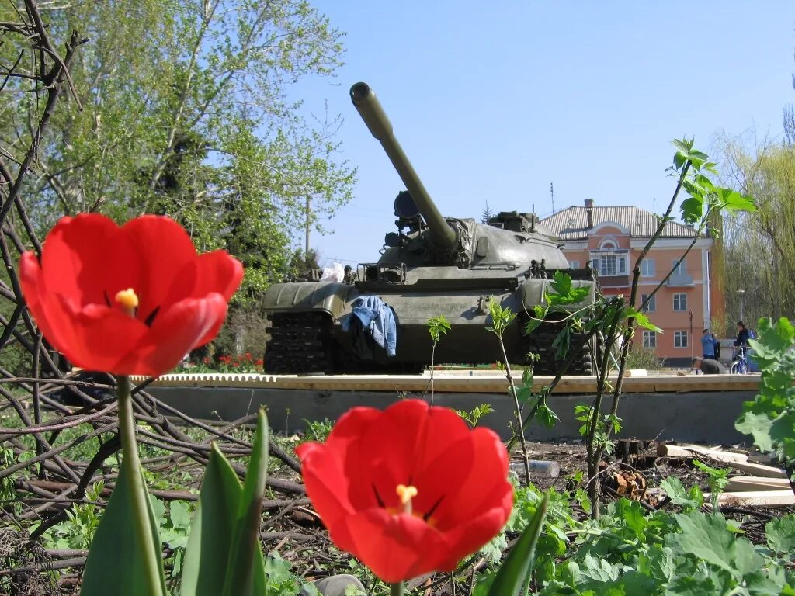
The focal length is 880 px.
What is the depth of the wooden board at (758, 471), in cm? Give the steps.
Opposite edges: (728, 464), (785, 472)
Real size ≈ 26.1 cm
Apparent size = √((785 - 728)² + (472 - 464)²) = 58 px
Depth = focal length × real size / apparent size = 880 × 26.1 / 58 = 396.0 cm
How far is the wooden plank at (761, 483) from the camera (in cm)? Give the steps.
Opposite edges: (726, 485), (789, 484)
Real size ≈ 24.8 cm
Apparent size = √((789 - 726)² + (485 - 484)²) = 63 px
Depth = focal length × real size / apparent size = 880 × 24.8 / 63 = 346.4 cm
